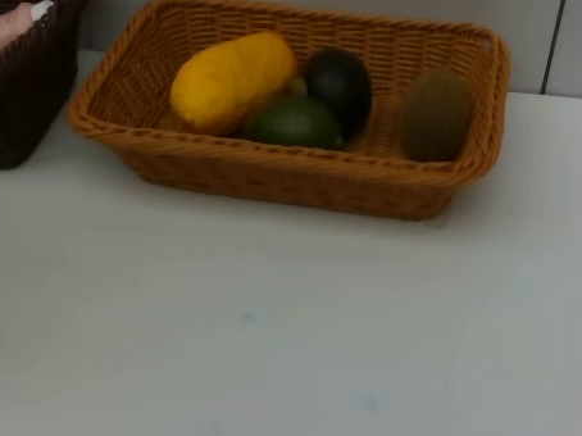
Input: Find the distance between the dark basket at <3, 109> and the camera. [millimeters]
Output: approximately 546 mm
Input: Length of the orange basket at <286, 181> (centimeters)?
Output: approximately 29.9 cm
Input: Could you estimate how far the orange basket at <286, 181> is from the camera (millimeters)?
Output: approximately 534 mm
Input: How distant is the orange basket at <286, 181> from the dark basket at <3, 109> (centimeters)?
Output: approximately 20.5 cm
